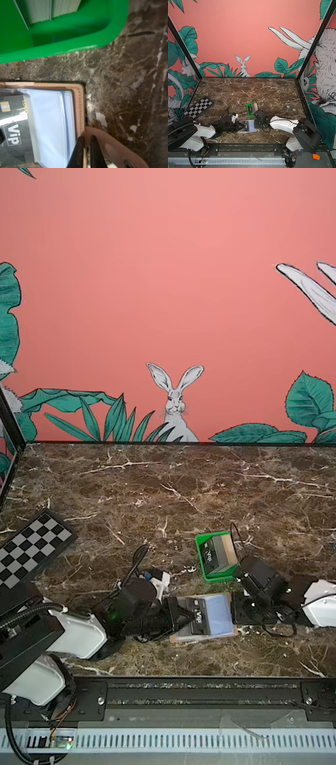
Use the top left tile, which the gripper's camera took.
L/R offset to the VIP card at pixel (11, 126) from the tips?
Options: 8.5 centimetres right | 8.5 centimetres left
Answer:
8.5 centimetres left
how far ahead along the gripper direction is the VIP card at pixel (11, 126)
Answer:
1.6 centimetres.
